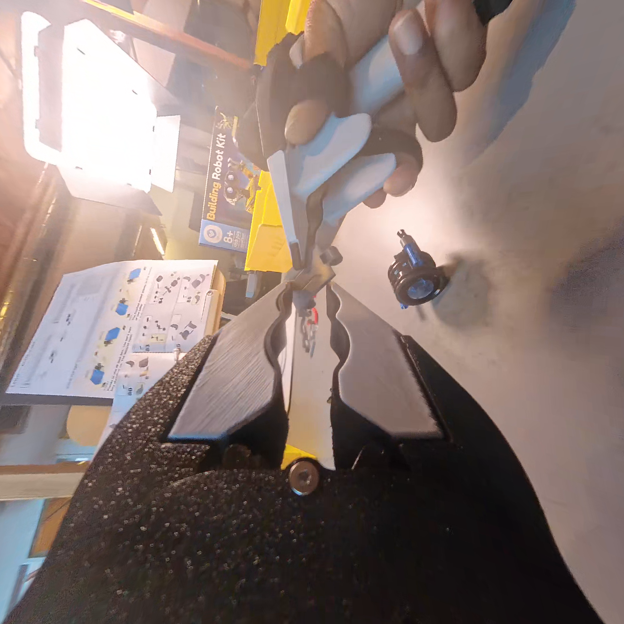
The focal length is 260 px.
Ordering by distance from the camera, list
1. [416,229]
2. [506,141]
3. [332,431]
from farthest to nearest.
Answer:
[332,431] → [416,229] → [506,141]

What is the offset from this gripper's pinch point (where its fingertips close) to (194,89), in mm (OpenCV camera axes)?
(-487, -907, 930)

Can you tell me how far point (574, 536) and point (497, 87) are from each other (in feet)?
0.71

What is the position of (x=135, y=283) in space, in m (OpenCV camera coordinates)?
(-0.365, -0.058, 0.540)

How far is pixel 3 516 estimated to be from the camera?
8.613 ft

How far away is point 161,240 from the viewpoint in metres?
3.85

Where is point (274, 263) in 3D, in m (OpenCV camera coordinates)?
(-0.083, -0.109, 0.584)

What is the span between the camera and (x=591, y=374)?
0.10 meters

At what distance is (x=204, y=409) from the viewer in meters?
0.07

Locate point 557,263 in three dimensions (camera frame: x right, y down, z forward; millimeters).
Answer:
(103, -21, 110)

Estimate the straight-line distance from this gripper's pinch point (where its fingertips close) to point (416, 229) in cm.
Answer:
10.7

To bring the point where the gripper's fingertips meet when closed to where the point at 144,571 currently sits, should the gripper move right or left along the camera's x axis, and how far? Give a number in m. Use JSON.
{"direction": "left", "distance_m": 0.026}

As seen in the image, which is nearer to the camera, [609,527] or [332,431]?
[609,527]

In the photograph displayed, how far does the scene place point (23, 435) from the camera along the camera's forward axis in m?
2.69

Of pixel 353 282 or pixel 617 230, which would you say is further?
pixel 353 282

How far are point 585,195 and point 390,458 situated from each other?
129 mm

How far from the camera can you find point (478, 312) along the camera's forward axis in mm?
141

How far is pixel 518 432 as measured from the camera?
4.50 inches

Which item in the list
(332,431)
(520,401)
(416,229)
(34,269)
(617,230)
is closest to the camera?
(617,230)

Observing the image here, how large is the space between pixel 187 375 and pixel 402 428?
63mm

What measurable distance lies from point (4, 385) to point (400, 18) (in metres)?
3.51

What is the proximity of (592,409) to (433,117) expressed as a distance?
15.7cm

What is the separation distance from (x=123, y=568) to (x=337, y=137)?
6.46 inches

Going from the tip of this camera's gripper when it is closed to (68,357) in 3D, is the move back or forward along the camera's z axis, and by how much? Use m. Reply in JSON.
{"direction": "forward", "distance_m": 0.352}

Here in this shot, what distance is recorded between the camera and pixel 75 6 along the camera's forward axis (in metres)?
2.44

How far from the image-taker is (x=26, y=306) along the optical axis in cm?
249.0

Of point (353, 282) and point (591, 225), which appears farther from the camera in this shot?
point (353, 282)
